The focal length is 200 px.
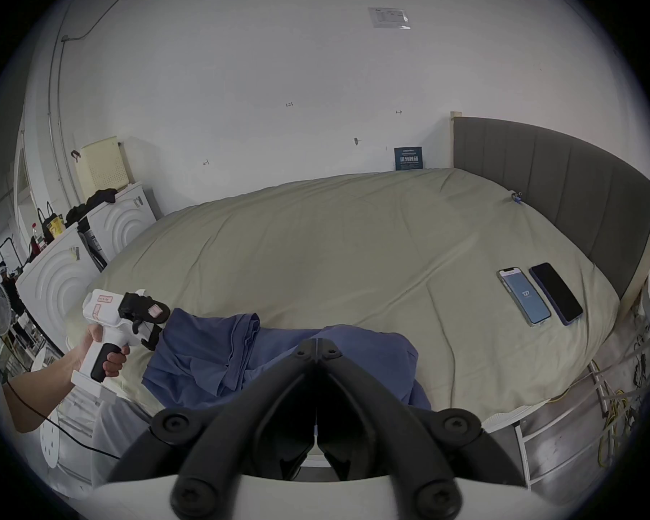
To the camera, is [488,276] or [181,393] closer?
[181,393]

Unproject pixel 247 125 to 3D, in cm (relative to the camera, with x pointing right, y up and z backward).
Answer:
(-46.0, 81.1, -99.7)

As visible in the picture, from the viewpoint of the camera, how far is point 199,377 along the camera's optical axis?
232 mm

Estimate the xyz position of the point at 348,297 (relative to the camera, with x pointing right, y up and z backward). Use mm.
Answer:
(44, -69, -365)

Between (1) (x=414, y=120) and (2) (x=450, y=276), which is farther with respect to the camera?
(1) (x=414, y=120)

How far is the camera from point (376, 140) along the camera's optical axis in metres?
1.040

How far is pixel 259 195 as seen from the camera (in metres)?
1.024

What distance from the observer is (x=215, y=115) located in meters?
0.944

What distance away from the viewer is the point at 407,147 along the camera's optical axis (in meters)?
1.045

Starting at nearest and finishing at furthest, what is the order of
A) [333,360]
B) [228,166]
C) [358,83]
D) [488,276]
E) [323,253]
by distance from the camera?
[333,360] → [488,276] → [323,253] → [358,83] → [228,166]

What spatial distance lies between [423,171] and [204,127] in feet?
4.454

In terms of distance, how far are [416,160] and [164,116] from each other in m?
1.750

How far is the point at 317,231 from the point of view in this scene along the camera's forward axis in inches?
22.78

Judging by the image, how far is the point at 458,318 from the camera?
287mm

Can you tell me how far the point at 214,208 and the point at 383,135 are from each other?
3.464 feet

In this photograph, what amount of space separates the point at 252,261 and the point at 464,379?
507 millimetres

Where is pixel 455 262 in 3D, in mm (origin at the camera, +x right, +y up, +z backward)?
(282, -7, -384)

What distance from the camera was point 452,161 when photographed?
1060 mm

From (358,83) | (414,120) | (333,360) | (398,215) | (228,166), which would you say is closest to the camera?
(333,360)

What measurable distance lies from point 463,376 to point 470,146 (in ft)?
3.432

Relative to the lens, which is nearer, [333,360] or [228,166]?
[333,360]

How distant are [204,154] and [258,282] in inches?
47.38

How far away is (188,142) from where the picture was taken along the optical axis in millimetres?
1036
